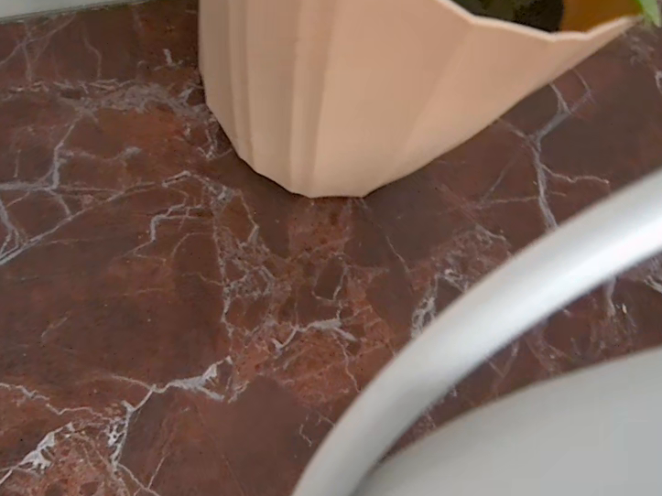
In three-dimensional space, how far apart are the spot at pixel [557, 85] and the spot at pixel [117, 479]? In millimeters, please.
Straight line: 414 mm.
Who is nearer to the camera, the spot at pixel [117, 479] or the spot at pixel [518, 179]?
The spot at pixel [117, 479] is the nearer one.
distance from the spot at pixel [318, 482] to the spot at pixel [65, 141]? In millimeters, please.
About 318 mm.
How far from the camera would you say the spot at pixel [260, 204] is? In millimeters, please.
About 376 mm from the camera.
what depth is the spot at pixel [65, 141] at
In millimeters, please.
It's 343 mm away.
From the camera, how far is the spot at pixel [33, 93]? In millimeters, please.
It's roughly 345 mm from the lens.
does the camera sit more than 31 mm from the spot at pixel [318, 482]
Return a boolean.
true
